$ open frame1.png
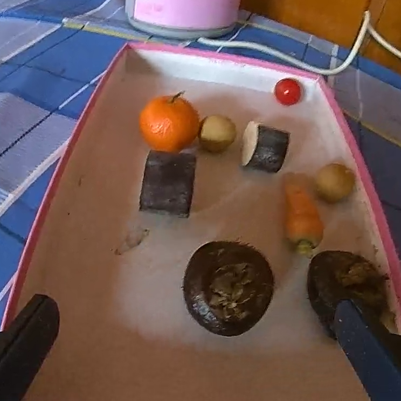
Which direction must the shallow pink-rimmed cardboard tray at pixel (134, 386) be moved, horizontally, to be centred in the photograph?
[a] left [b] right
[b]

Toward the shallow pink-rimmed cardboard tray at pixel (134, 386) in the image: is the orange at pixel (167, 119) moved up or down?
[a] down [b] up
[a]

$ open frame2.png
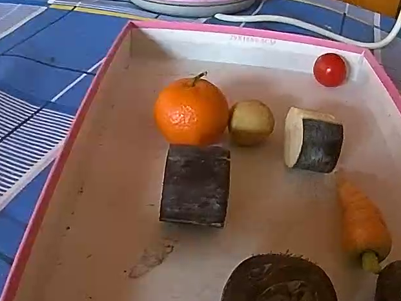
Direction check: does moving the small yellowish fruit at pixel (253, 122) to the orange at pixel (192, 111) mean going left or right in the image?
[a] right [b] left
[b]

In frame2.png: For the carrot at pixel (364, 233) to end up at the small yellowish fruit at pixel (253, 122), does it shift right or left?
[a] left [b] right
[a]

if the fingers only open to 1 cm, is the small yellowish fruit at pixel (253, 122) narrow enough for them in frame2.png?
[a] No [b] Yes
[a]

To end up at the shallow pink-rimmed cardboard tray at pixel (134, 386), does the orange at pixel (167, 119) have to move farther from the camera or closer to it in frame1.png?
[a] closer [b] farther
[a]

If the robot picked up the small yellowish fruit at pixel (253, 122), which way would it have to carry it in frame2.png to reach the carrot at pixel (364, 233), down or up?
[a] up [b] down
[b]

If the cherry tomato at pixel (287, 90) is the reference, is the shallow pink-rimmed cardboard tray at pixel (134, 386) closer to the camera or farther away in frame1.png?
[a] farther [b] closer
[b]

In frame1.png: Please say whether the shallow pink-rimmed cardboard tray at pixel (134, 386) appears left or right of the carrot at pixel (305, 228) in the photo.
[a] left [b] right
[a]

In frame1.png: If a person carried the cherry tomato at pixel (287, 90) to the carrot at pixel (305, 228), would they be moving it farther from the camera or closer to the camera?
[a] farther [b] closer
[b]

